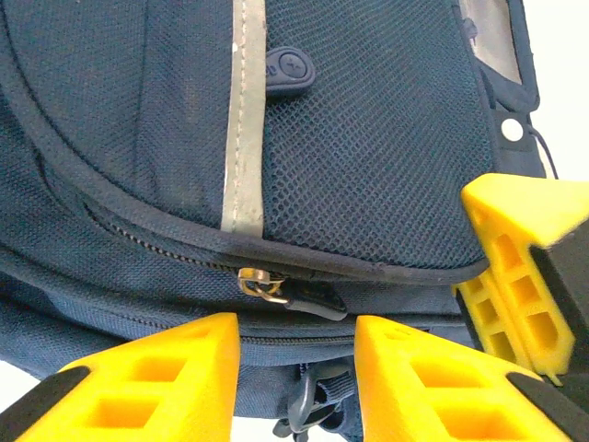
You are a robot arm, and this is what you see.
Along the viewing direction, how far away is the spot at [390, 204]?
106 mm

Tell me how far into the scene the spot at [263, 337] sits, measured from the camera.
111 mm

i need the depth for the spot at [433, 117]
130 mm

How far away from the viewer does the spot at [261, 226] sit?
85 mm

